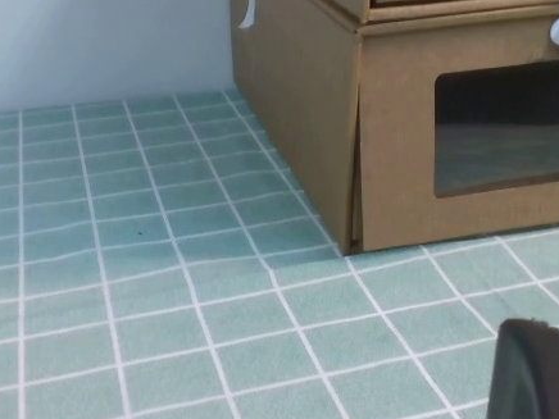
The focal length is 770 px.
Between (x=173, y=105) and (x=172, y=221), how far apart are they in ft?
0.654

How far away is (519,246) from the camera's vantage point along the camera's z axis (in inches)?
18.36

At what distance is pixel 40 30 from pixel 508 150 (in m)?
0.393

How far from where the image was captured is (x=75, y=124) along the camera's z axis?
638mm

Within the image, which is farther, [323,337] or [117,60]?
[117,60]

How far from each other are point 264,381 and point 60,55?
0.396m

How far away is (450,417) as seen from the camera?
347mm

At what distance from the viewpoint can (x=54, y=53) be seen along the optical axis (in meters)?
0.650

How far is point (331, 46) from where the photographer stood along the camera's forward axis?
430 mm

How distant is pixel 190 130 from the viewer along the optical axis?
626 millimetres

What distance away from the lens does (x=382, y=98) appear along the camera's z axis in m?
0.409

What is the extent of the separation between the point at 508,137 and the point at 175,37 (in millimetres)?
330

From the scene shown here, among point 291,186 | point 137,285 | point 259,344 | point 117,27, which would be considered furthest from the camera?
point 117,27

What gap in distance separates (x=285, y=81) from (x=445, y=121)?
13.8 cm

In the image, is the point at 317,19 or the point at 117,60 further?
the point at 117,60

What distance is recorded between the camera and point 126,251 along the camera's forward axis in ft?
1.534

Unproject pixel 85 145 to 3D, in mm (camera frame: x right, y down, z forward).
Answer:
(-151, -50, 602)

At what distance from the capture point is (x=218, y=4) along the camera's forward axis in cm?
67.1

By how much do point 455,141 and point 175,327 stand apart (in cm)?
18.7

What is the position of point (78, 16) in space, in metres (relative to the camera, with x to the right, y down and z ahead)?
(-0.166, -0.161, 0.642)

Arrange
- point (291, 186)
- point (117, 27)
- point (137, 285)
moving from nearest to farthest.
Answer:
point (137, 285) < point (291, 186) < point (117, 27)

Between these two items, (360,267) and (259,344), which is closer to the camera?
(259,344)

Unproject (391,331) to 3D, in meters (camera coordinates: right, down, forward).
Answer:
(0.057, 0.062, 0.399)
